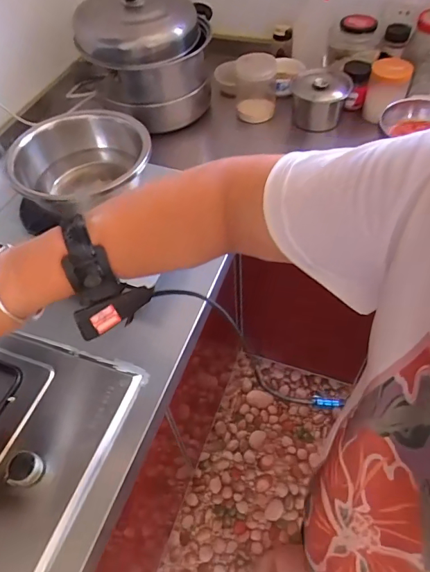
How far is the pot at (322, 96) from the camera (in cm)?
98.1
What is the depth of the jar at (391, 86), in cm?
95.9
